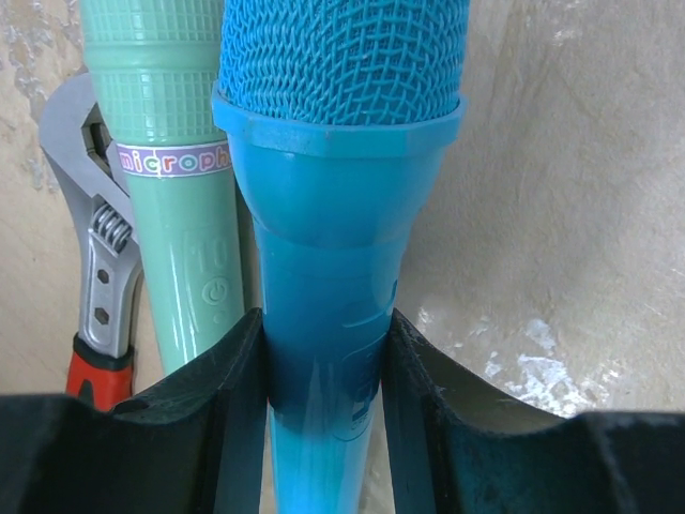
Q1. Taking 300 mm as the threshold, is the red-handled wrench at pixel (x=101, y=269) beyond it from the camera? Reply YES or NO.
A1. NO

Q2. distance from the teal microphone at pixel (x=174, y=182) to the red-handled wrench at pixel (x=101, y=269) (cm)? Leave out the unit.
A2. 8.2

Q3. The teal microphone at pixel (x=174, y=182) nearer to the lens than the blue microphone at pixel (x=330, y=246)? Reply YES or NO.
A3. NO

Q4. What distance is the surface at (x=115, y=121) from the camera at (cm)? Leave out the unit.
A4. 13.2

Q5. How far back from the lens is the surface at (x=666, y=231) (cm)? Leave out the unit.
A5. 13.1

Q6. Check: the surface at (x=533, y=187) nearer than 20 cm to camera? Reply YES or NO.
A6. YES

